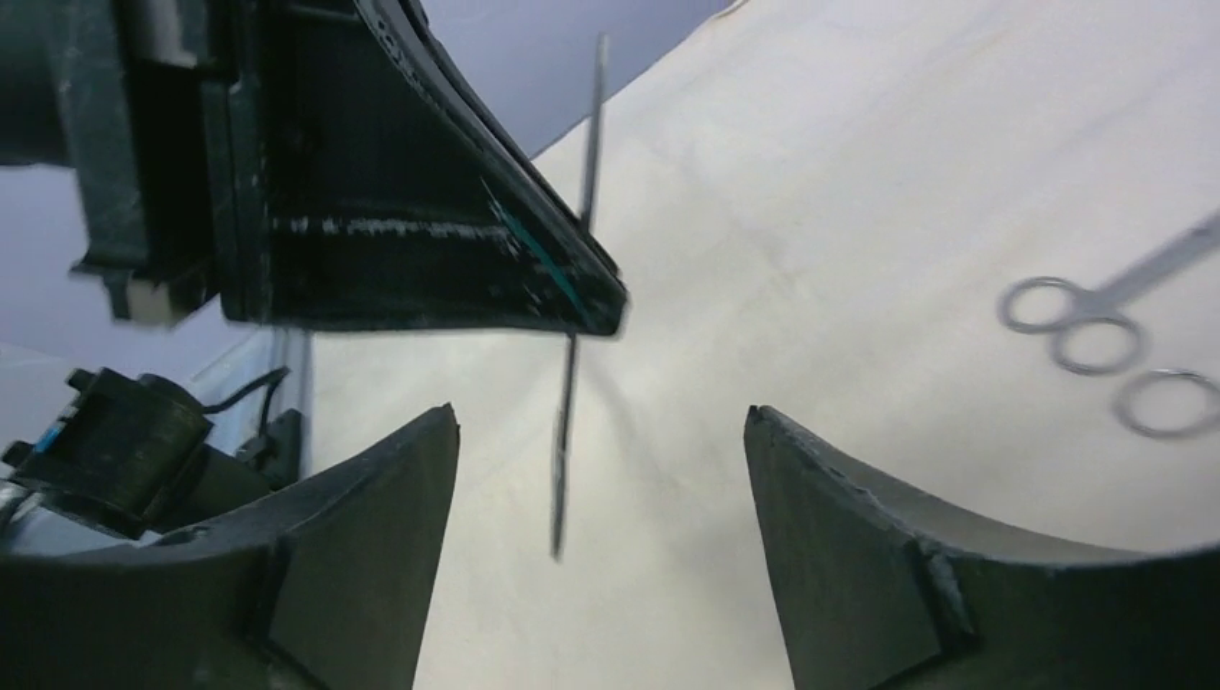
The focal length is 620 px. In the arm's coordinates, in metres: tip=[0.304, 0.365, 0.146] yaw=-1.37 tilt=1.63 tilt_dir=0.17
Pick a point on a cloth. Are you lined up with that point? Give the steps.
Cloth: pixel (878, 157)
Where the gripper would land, going straight down: (769, 602)
Offset right in the image ≈ 0.106 m
Offset up in the image ≈ 0.224 m
Image right, in the arm's axes = (cos(yaw), sin(yaw)) = (cos(-1.37), sin(-1.37)) = (0.199, -0.980)
Image up, in the arm's axes = (-sin(yaw), cos(yaw)) = (0.980, 0.199)
Move = offset right · image right + offset up · image up = 0.106 · (0.199, -0.980) + 0.224 · (0.980, 0.199) = (0.241, -0.059) m
Target = tip + move = (0.304, 0.365) + (0.241, -0.059) = (0.545, 0.306) m
Distance to move = √(0.241² + (-0.059)²) = 0.248 m
Lined up (within 0.02 m)? 0.248 ≥ 0.02, so no
